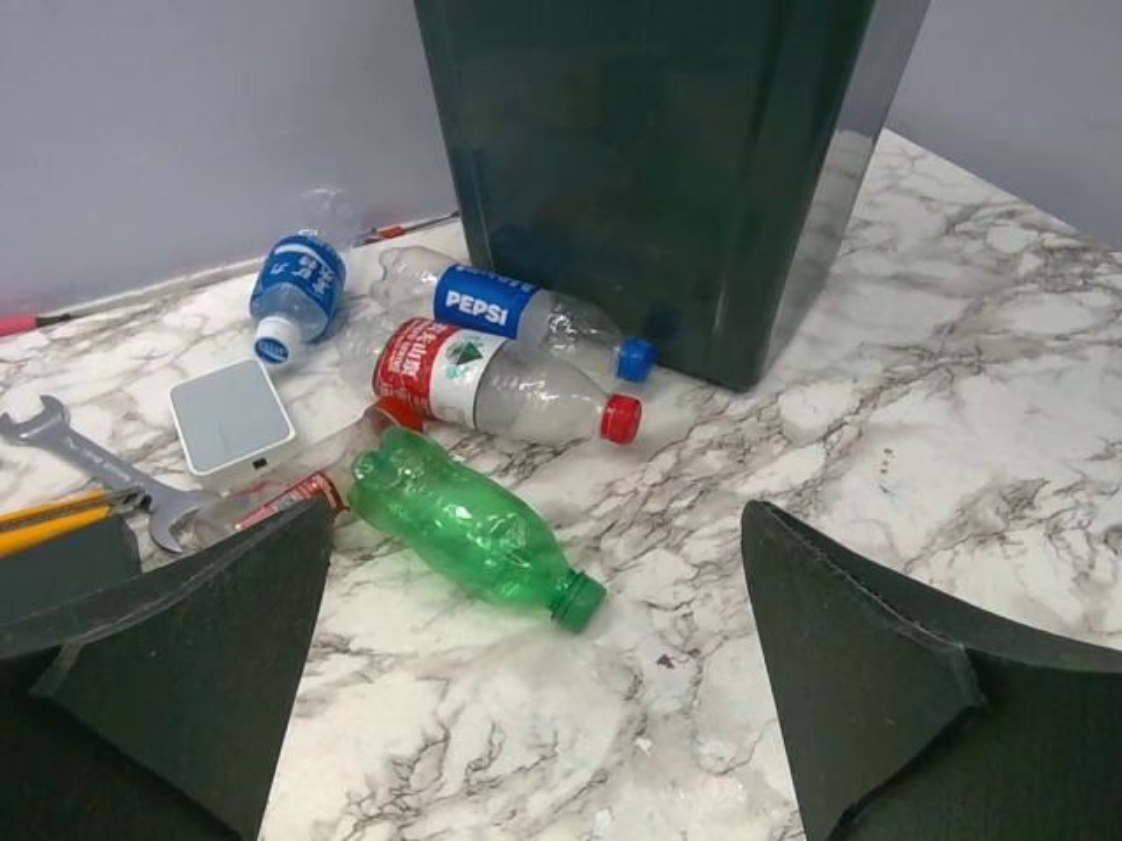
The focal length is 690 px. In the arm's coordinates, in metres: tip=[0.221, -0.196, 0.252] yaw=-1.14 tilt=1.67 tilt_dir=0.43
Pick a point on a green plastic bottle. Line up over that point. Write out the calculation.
Green plastic bottle: at (461, 521)
Going straight down, the gripper lands at: (562, 835)
Error right in the image ≈ -0.055 m
Error up in the image ≈ 0.137 m
Image right, in the arm's axes = (cos(yaw), sin(yaw)) = (cos(-1.14), sin(-1.14)) = (0.418, -0.909)
Image up, in the arm's axes = (-sin(yaw), cos(yaw)) = (0.909, 0.418)
Move = error right * image right + error up * image up = -0.055 * (0.418, -0.909) + 0.137 * (0.909, 0.418) = (0.102, 0.107) m
Target = tip + move = (0.221, -0.196) + (0.102, 0.107) = (0.323, -0.089) m
Distance to move = sqrt(0.102^2 + 0.107^2) = 0.148 m
Lined up to begin with (within 0.02 m)? 0.148 >= 0.02, so no
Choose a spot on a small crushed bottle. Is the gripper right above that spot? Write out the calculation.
Small crushed bottle: at (468, 377)
Going straight down, the gripper lands at: (562, 835)
Error right in the image ≈ -0.064 m
Error up in the image ≈ 0.259 m
Image right, in the arm's axes = (cos(yaw), sin(yaw)) = (cos(-1.14), sin(-1.14)) = (0.418, -0.909)
Image up, in the arm's axes = (-sin(yaw), cos(yaw)) = (0.909, 0.418)
Move = error right * image right + error up * image up = -0.064 * (0.418, -0.909) + 0.259 * (0.909, 0.418) = (0.209, 0.166) m
Target = tip + move = (0.221, -0.196) + (0.209, 0.166) = (0.430, -0.030) m
Distance to move = sqrt(0.209^2 + 0.166^2) = 0.267 m
Lined up (within 0.02 m)? 0.267 >= 0.02, so no
